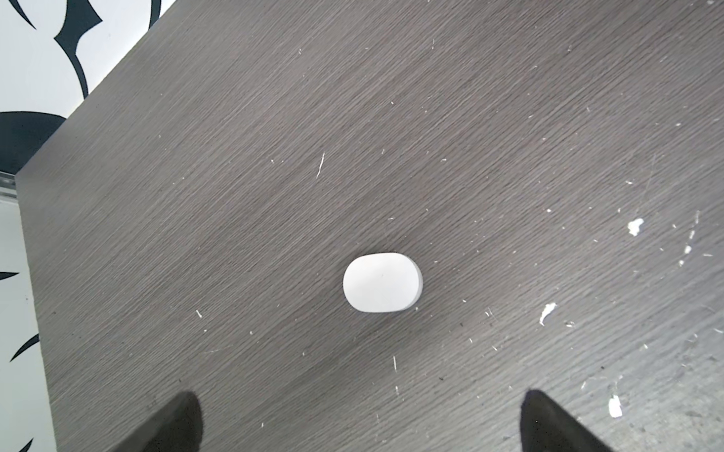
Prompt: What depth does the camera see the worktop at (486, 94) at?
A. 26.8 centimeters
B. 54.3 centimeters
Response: A.

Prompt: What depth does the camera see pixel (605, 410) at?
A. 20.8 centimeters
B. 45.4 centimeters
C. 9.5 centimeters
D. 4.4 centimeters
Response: A.

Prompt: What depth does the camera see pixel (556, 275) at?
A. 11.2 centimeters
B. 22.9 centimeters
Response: B.

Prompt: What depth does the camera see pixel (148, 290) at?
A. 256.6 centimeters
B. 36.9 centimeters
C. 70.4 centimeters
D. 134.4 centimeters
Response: B.

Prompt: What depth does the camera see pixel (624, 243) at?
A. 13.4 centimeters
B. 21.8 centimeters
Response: B.

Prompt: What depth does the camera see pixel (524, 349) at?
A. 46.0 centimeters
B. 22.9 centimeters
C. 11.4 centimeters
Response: B.

